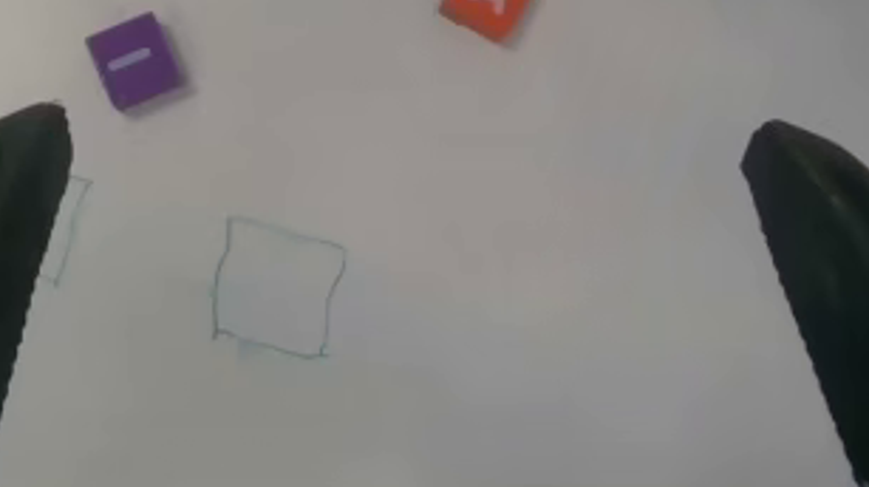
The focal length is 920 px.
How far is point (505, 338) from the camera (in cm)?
38.3
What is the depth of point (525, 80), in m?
0.39
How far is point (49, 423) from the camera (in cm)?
36.7
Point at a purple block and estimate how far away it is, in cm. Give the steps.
Pixel: (131, 55)
Edge pixels: (119, 26), (150, 96)
Apparent size = √((150 − 119)² + (96 − 26)²) = 77 px
True size ≈ 3.0 cm
Depth = focal length × true size / apparent size = 920 × 3.0 / 77 = 35.8 cm
